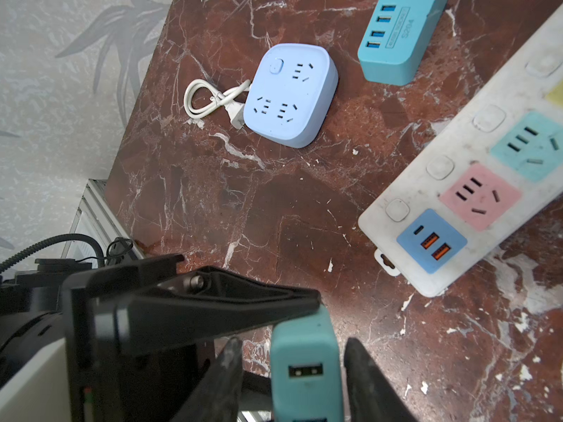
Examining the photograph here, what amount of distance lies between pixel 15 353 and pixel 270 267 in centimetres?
20.2

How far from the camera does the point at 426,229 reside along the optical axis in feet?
0.580

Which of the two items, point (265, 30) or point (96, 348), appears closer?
point (96, 348)

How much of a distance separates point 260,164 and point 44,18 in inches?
19.26

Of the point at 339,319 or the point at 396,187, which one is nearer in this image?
the point at 396,187

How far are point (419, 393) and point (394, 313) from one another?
2.33 inches

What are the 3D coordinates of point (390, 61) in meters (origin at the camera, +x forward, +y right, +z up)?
(0.205, 0.096, 0.122)

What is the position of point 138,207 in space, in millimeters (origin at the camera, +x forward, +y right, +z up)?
(457, -267, 6)

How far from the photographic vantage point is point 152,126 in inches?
18.34

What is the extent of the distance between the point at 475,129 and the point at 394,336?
0.551 ft

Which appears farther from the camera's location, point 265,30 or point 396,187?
point 265,30

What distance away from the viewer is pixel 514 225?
0.492 ft

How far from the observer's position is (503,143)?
0.158m

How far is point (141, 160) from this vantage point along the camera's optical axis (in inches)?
18.55

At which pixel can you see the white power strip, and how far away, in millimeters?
[502, 175], 156 millimeters

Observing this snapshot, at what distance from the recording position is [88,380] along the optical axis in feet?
0.314

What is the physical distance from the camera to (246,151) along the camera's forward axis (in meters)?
0.326

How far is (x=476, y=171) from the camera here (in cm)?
16.4

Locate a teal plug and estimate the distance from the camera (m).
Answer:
[304, 365], 0.085 m
